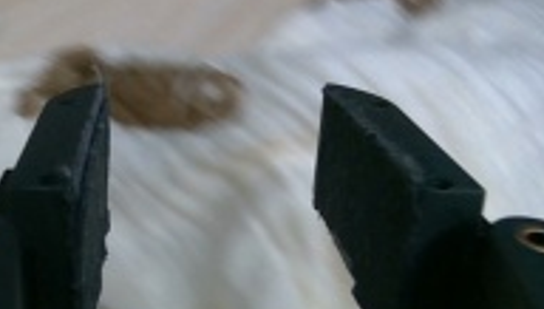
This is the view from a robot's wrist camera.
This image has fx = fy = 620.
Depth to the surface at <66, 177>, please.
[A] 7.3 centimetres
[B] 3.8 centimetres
A
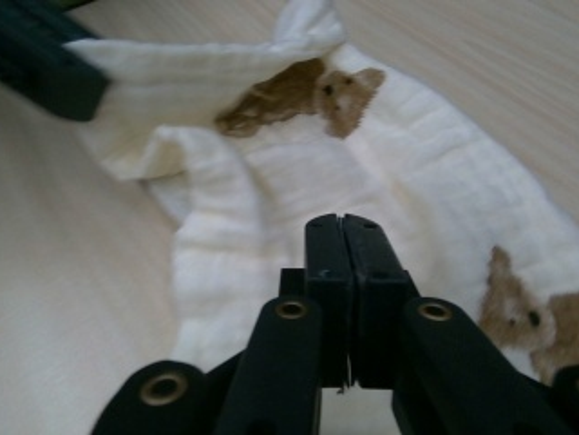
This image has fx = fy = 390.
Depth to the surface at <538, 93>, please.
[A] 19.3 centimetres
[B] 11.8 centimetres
A
